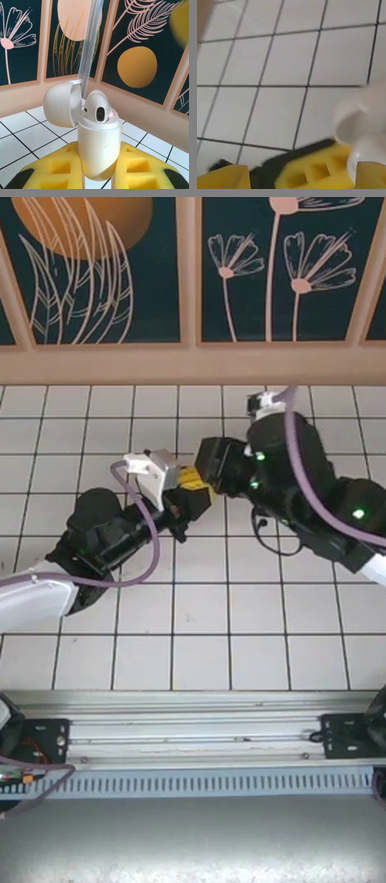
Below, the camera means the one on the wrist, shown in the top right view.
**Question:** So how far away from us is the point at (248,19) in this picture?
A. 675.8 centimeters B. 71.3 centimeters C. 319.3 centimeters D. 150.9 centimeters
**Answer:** B. 71.3 centimeters

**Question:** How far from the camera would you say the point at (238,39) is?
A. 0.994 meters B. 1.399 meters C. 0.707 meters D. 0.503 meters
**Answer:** C. 0.707 meters

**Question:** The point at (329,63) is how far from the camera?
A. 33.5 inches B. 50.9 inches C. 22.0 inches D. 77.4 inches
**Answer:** C. 22.0 inches

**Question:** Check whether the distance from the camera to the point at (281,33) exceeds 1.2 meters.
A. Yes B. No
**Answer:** B. No

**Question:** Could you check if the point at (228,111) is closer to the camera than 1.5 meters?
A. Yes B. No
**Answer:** A. Yes

